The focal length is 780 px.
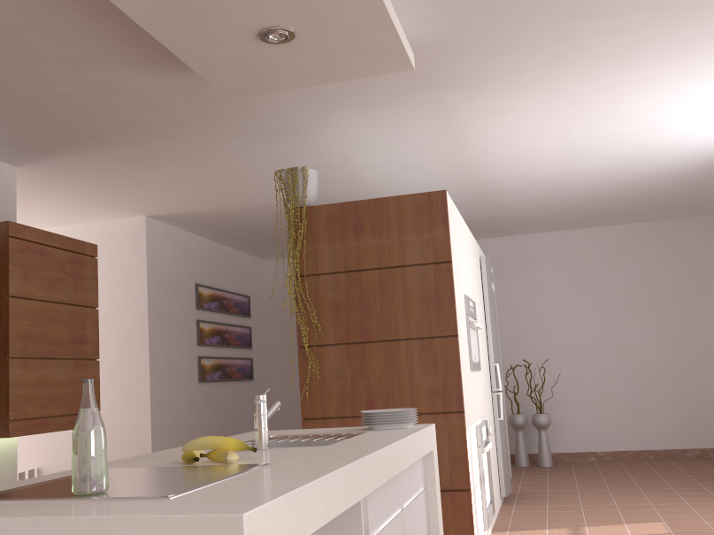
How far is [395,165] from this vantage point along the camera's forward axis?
5.63m

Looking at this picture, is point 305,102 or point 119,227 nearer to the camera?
point 305,102

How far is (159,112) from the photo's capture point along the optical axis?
4227 millimetres

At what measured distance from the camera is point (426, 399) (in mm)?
4198

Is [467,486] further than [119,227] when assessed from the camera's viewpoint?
No

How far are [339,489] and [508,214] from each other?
20.2 ft

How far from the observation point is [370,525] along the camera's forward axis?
220cm

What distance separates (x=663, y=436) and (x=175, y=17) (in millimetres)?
7150

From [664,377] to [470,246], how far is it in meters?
3.97

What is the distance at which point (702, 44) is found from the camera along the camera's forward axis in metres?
3.85

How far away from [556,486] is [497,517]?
4.85 ft

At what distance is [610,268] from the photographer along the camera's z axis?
339 inches

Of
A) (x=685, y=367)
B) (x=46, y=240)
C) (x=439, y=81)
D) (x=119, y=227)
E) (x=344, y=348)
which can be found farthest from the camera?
(x=685, y=367)

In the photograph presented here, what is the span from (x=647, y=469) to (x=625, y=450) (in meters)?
0.79

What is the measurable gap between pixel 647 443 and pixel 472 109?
5.22 meters

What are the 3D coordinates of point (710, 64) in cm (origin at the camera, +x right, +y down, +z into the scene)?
(182, -105, 411)

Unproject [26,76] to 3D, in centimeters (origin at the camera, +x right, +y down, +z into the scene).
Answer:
(-155, -90, 363)

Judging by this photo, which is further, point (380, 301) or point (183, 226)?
point (183, 226)

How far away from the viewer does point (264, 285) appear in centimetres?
939

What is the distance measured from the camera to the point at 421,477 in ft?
10.1

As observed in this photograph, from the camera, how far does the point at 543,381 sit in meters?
8.62

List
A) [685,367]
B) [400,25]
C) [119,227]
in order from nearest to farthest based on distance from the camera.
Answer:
[400,25] < [119,227] < [685,367]

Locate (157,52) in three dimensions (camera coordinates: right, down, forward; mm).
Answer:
(-890, -961, 3476)
